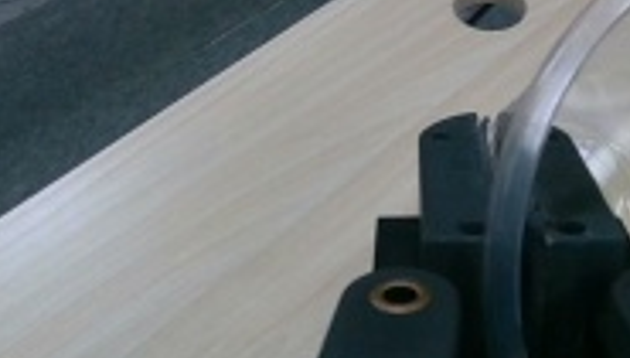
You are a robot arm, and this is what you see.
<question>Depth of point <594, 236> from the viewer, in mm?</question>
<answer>Somewhere near 77 mm.</answer>
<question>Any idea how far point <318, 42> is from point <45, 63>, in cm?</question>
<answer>They're about 115.1 cm apart.</answer>
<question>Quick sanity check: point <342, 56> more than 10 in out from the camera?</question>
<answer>Yes.</answer>
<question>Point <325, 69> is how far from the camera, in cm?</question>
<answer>46.8 cm or so.</answer>
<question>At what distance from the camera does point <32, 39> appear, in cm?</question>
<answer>155.3 cm from the camera.</answer>
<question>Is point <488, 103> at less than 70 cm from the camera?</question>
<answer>Yes.</answer>
